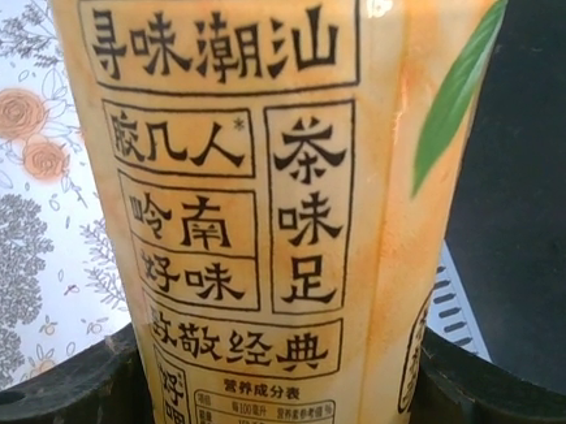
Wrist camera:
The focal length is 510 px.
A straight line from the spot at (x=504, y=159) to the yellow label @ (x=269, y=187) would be 41.7cm long.
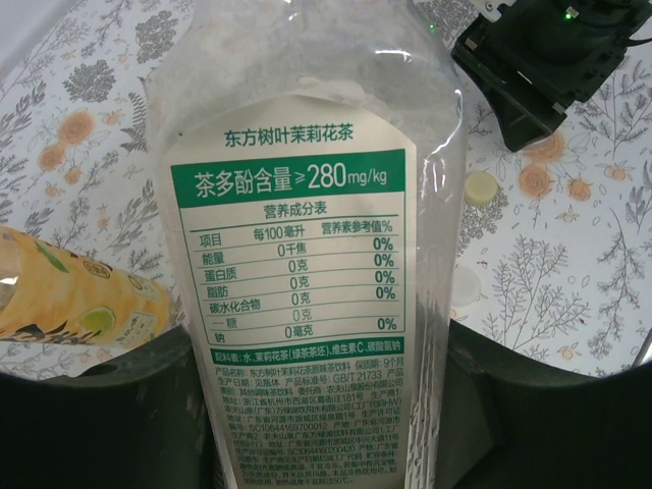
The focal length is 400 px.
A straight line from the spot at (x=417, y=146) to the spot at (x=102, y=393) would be 6.1cm long.
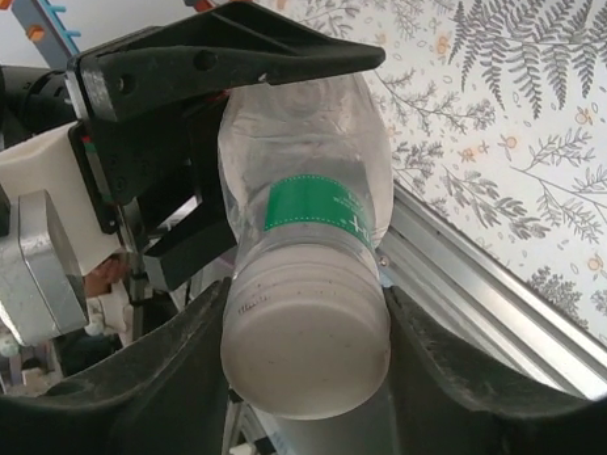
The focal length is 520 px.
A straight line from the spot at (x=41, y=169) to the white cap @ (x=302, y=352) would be 13.2cm long.
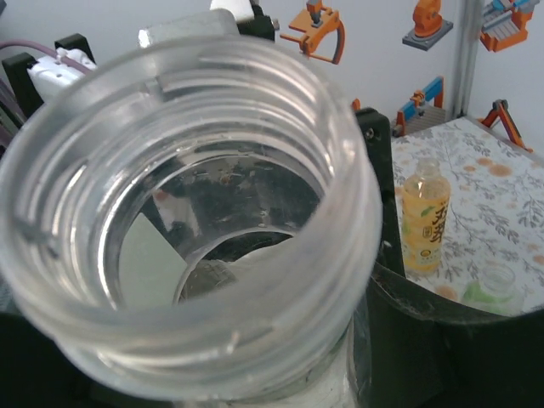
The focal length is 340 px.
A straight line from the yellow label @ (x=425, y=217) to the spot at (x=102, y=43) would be 66.9cm long.
